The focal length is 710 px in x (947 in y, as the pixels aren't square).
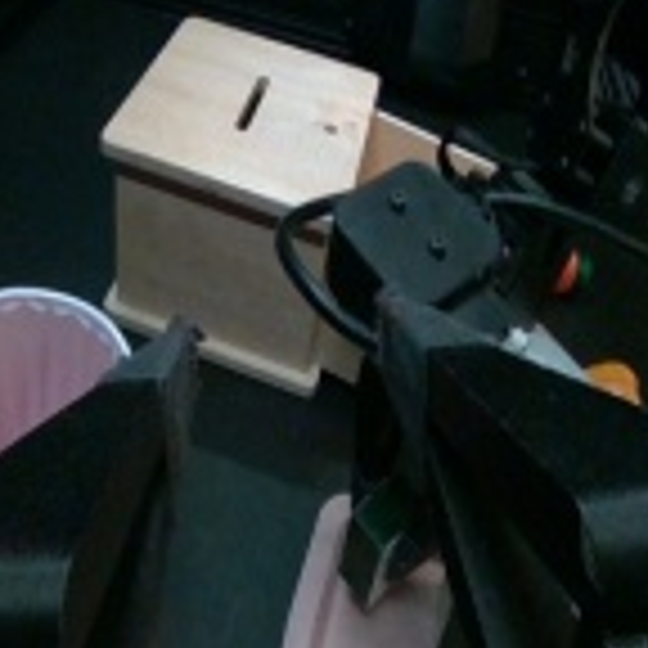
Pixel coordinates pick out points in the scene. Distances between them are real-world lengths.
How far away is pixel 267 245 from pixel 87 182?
24.1 cm

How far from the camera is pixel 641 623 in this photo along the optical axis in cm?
7.6

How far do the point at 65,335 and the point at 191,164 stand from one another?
0.386ft

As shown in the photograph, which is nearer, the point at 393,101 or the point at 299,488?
the point at 299,488

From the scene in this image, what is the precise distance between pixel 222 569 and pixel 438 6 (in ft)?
1.699

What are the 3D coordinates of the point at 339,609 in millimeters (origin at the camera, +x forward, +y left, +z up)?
(388, -8, -113)

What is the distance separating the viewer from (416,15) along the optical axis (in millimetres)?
752

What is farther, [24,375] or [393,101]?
[393,101]

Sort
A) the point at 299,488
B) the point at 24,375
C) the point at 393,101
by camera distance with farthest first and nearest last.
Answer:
1. the point at 393,101
2. the point at 299,488
3. the point at 24,375

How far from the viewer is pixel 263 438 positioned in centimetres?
45.9

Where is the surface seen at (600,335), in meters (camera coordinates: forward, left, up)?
(0.585, -0.222, -0.006)

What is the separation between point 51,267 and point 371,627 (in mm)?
310

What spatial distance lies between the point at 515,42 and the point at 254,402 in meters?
0.572

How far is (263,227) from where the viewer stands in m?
0.423

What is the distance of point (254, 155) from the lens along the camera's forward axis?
0.428 m

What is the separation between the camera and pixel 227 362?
0.482 meters

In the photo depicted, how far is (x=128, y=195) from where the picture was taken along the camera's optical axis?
43.1 cm

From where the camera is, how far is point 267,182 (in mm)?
414

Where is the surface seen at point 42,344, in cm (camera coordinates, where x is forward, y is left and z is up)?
(33.5, 13.6, -0.7)

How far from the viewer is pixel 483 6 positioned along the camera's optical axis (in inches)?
29.11

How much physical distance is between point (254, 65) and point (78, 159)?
203 millimetres

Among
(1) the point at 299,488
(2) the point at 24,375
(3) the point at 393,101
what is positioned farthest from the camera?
(3) the point at 393,101
